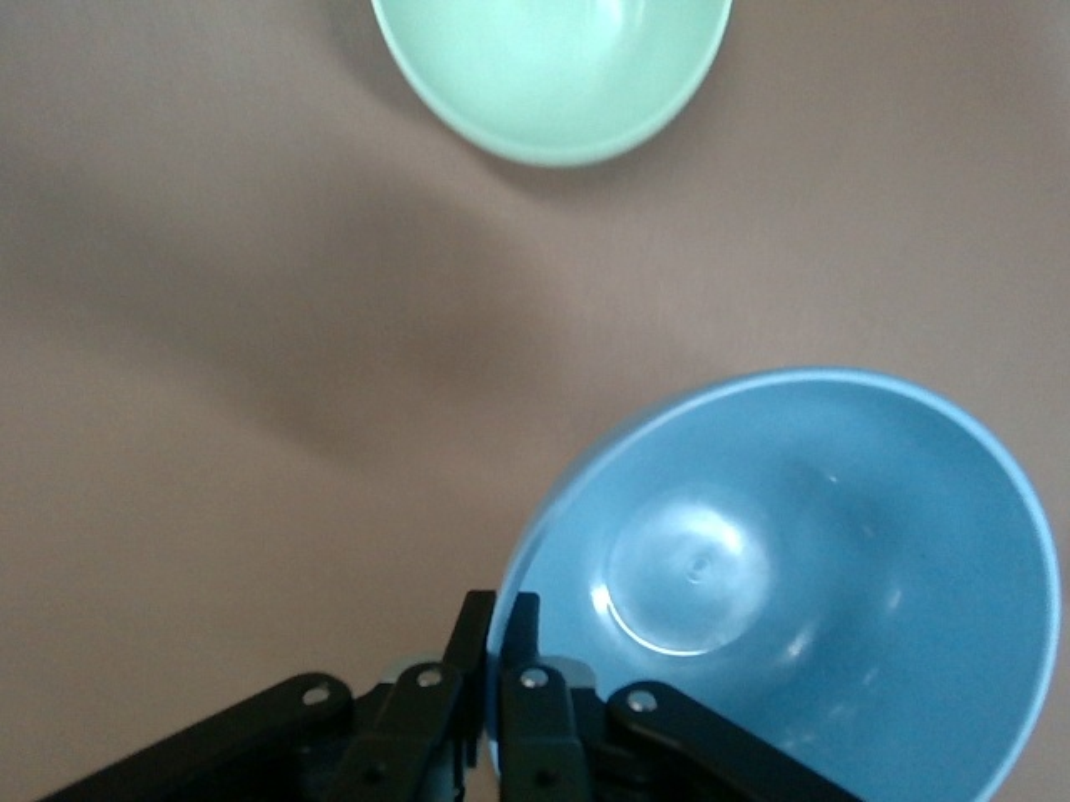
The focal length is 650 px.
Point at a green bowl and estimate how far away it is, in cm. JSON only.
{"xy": [547, 82], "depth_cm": 27.2}
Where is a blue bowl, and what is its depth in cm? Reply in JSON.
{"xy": [815, 550], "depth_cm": 18.9}
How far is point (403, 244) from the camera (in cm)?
29.9
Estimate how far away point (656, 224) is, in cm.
31.4
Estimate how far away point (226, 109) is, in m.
0.271
